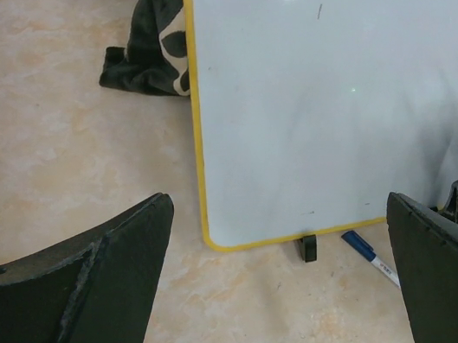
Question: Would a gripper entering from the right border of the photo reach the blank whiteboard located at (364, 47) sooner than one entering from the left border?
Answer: yes

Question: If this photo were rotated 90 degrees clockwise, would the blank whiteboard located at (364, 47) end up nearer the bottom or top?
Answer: bottom

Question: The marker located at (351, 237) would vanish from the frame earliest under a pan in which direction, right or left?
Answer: left

